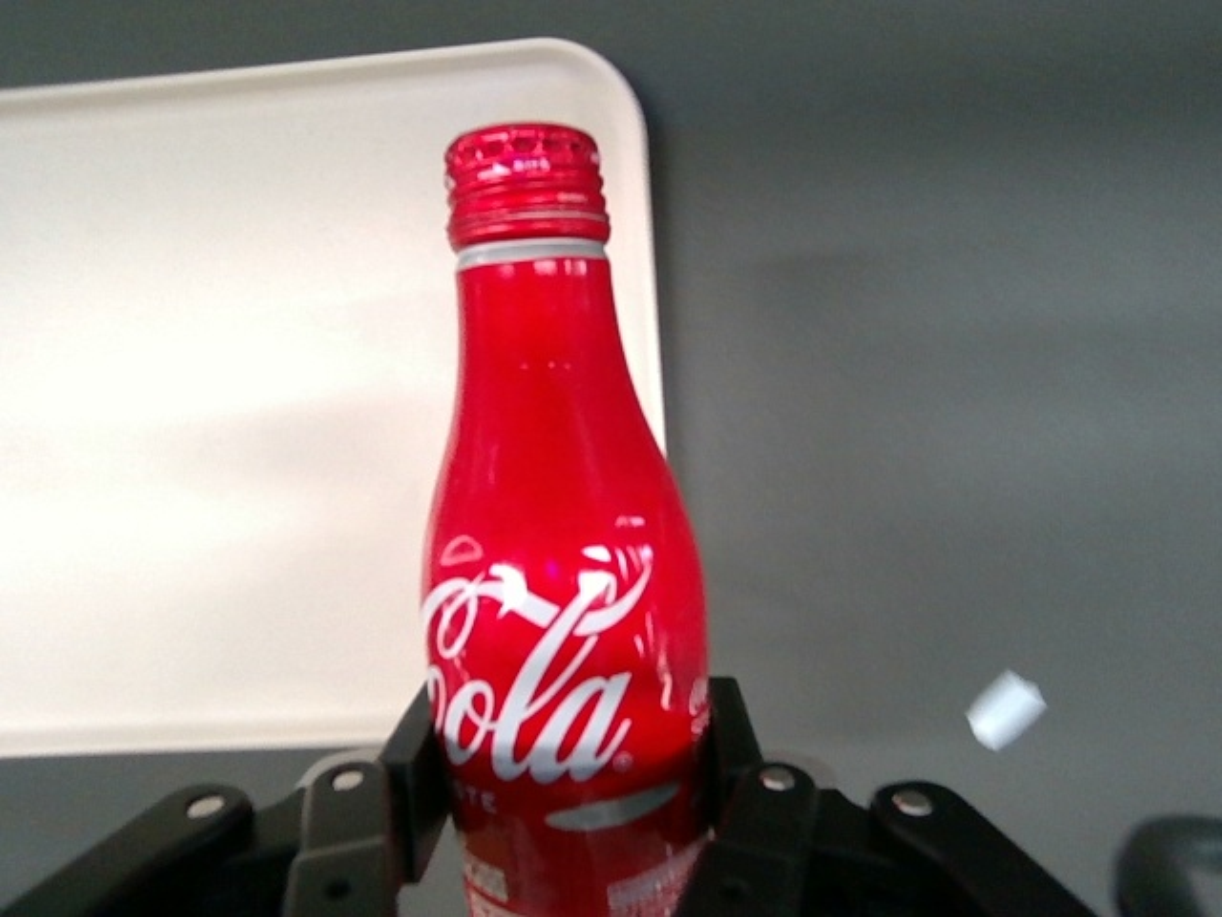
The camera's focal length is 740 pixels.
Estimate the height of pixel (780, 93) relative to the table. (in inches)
about 0.0 inches
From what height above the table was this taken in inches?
about 11.5 inches
